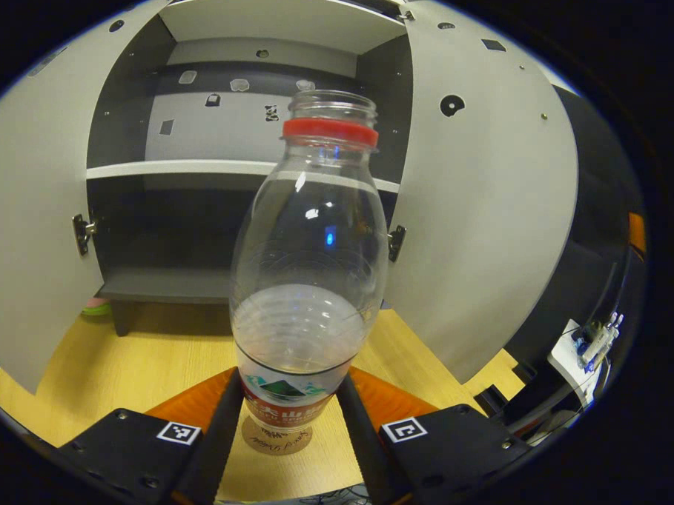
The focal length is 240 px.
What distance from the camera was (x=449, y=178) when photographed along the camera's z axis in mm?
256

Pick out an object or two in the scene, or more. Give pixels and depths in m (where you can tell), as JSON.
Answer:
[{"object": "wooden table", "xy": [126, 368], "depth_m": 0.205}, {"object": "cabinet", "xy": [259, 176]}, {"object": "bottle", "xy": [307, 287], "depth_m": 0.071}]

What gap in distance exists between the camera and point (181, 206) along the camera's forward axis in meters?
0.435

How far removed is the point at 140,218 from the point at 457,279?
59.1cm

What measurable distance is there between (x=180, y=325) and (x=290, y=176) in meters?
0.405

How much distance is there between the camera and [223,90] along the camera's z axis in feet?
1.254

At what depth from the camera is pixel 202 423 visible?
62 mm

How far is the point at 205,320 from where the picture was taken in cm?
36.6

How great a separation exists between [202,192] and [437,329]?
0.525 m

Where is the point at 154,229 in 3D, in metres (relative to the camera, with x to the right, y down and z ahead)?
(-0.399, -0.064, 0.411)

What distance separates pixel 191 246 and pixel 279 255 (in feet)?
1.312

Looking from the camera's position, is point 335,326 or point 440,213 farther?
point 440,213

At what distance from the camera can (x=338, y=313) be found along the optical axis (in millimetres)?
76

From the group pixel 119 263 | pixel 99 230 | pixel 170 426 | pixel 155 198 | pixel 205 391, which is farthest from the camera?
pixel 155 198

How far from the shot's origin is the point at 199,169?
0.760 feet

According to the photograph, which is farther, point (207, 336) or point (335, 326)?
point (207, 336)

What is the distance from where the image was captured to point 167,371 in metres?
0.239

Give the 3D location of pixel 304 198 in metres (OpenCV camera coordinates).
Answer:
(-0.009, -0.018, 0.069)
